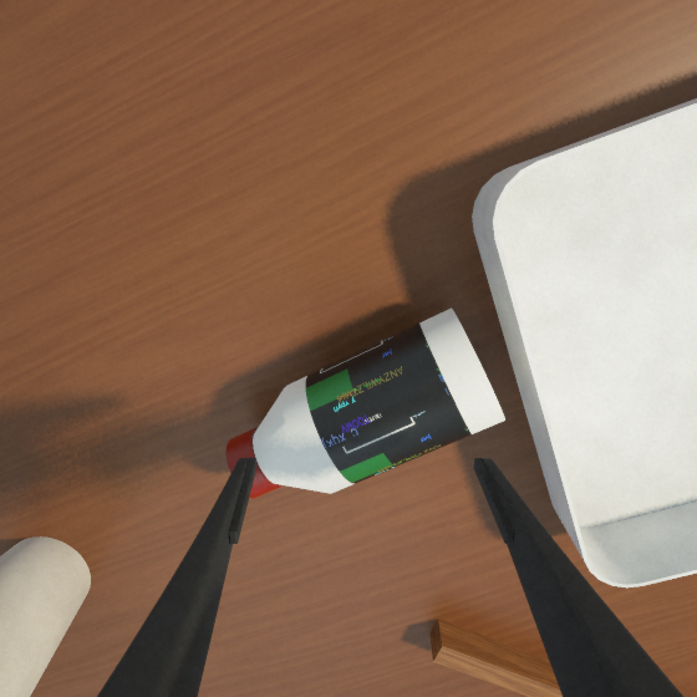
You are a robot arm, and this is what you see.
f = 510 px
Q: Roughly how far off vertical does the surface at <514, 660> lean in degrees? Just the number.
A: 0
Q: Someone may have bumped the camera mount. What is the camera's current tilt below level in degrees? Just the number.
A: 73
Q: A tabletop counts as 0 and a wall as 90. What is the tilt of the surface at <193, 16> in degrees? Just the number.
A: 0
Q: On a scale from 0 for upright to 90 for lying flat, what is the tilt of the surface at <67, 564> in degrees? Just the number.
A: 6
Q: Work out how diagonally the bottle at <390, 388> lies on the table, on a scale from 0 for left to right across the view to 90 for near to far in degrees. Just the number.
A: 27
